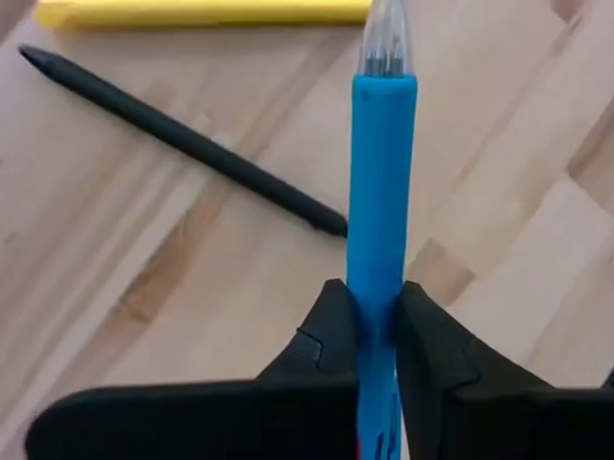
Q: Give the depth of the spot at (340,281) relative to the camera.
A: Estimated at 10.5 centimetres.
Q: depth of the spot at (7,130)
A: Depth: 16.4 centimetres.
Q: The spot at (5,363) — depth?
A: Estimated at 16.9 centimetres.
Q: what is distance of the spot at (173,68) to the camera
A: It's about 17.1 centimetres away.
